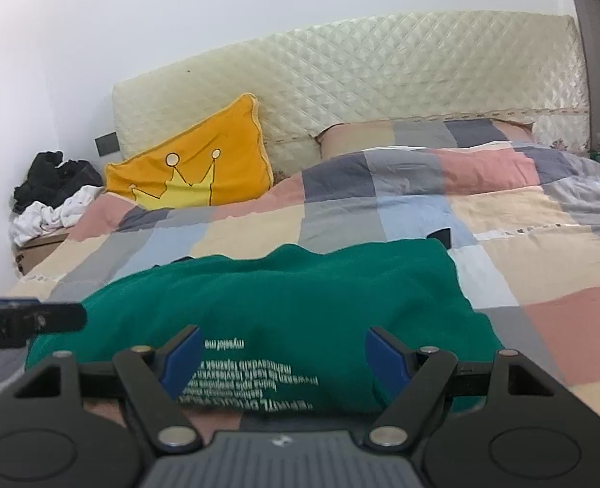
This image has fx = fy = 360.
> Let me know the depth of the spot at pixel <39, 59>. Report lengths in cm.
Around 122.3 centimeters.
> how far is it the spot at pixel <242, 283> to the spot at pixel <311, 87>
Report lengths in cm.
Around 93.6 centimeters.
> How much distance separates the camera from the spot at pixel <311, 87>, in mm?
Around 1083 millimeters.
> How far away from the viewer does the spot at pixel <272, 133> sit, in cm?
Around 114.5 centimeters.
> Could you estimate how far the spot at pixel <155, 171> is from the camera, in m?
Around 1.109 meters.
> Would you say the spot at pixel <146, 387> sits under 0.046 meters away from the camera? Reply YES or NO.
NO.
